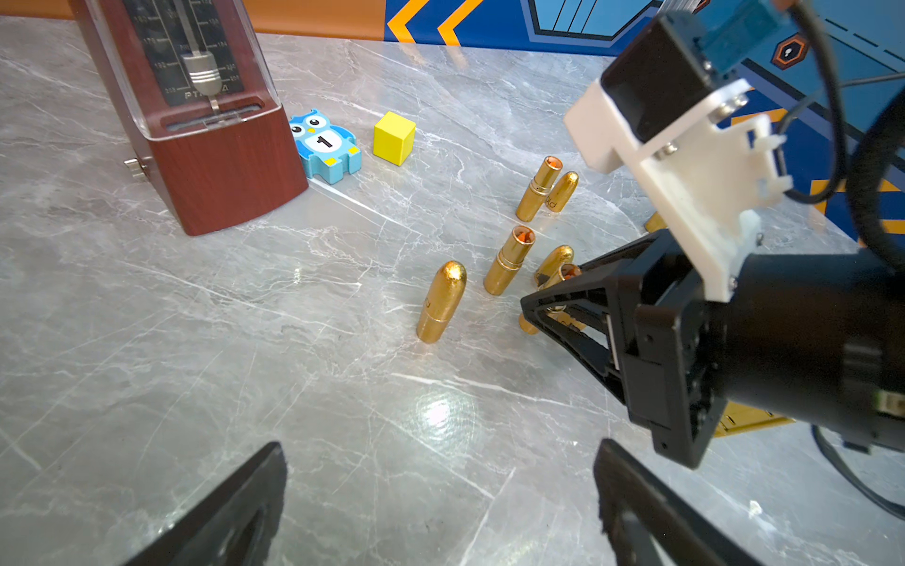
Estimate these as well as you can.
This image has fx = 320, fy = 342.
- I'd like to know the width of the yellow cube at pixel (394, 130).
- 1.4 inches
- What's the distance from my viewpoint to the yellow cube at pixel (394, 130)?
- 11.4 inches
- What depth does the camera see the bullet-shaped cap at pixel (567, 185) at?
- 12.0 inches
